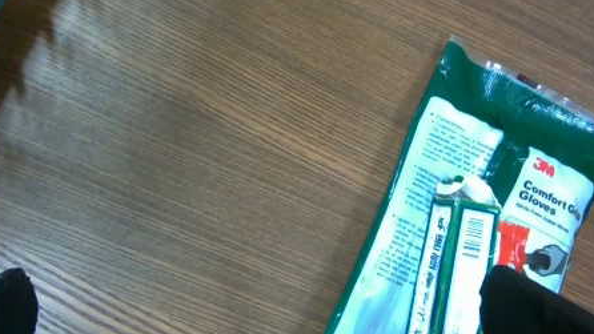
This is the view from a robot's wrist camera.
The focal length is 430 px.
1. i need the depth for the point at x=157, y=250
0.257 meters
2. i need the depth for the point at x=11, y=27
0.243 meters
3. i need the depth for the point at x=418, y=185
0.274 meters
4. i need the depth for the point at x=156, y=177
0.257 meters
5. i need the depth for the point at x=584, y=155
0.300 meters
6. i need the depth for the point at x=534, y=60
0.304 meters
